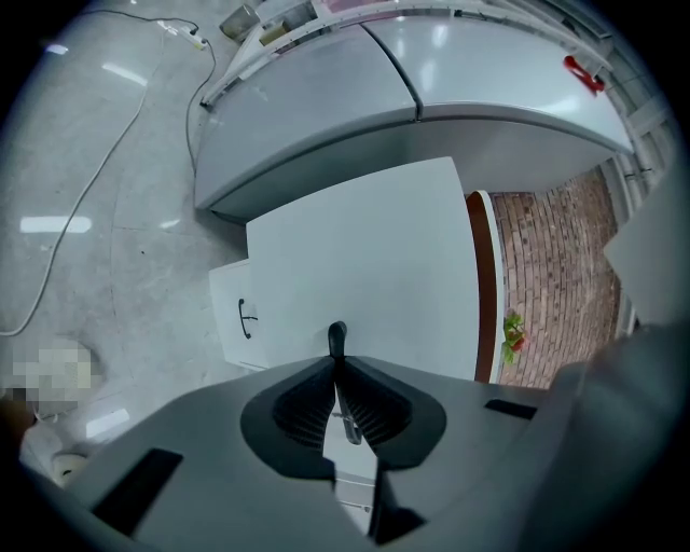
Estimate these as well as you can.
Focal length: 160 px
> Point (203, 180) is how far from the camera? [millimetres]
That's 387 millimeters.
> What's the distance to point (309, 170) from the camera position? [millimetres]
Roughly 392 millimeters.
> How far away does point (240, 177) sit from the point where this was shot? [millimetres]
Roughly 353 millimeters from the viewpoint.
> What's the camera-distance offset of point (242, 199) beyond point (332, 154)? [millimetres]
Just about 127 millimeters.
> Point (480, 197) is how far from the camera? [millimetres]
Close to 188 millimeters.
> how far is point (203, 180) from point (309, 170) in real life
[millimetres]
My estimate is 363 millimeters.
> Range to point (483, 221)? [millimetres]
Its depth is about 196 millimeters.
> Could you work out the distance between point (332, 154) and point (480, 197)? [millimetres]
The distance is about 326 millimeters.
